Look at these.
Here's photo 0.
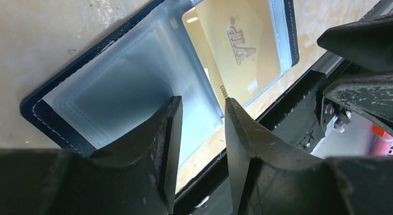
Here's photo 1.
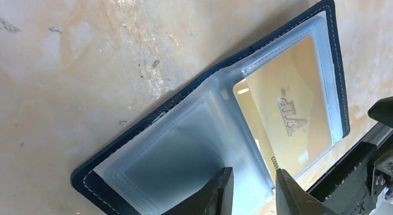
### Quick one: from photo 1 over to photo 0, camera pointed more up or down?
down

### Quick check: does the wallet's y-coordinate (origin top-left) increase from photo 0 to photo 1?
yes

